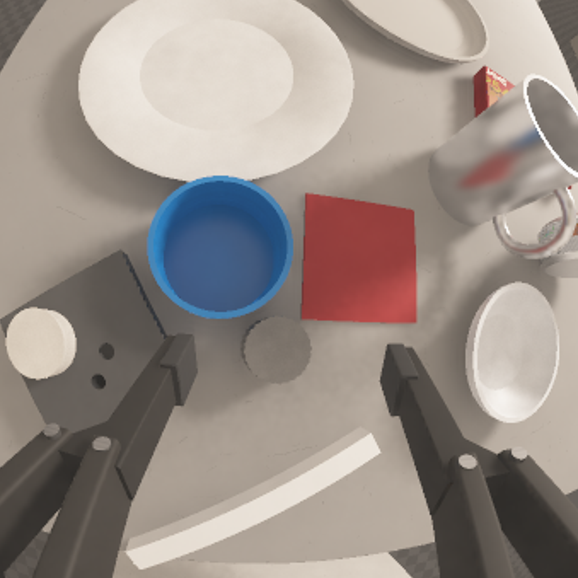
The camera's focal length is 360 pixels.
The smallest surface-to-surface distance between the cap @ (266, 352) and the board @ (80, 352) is 1.2 inches.
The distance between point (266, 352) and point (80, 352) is 3.8 inches.
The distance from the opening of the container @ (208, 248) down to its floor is 1.3 inches.
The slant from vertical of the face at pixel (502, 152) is 0°.
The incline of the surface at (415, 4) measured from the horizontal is 0°.
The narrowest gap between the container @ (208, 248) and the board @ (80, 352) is 0.4 inches.
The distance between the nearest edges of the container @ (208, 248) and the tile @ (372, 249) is 0.6 inches.
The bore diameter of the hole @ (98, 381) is 0.3 inches.
